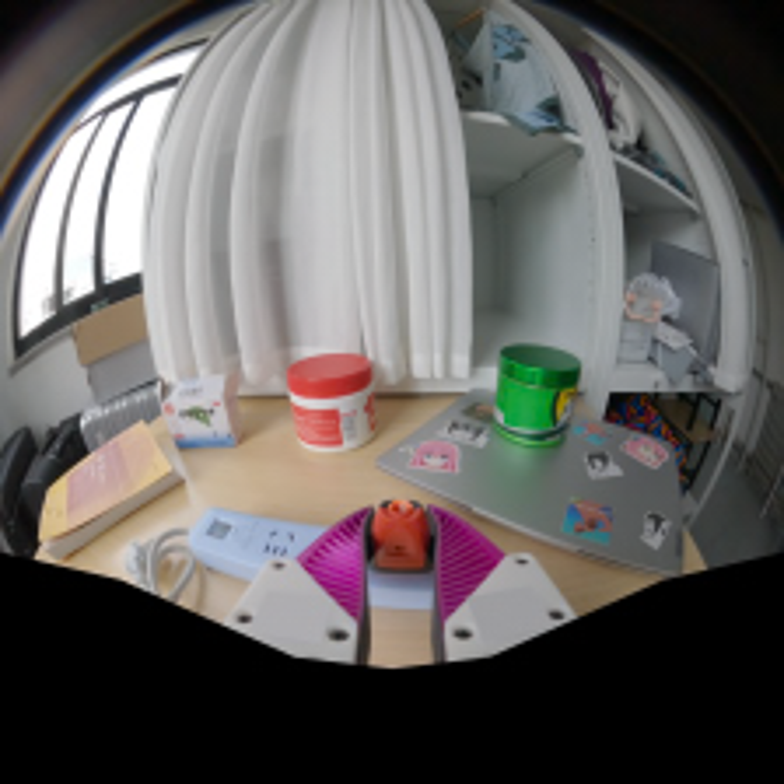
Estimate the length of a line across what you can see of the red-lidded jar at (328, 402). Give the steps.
Actual size: about 8.6 cm
Endpoints: (292, 402), (372, 402)
Size in pixels = 372 - 292 = 80 px
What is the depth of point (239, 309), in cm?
34.2
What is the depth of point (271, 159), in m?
0.307
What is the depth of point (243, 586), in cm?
16.9
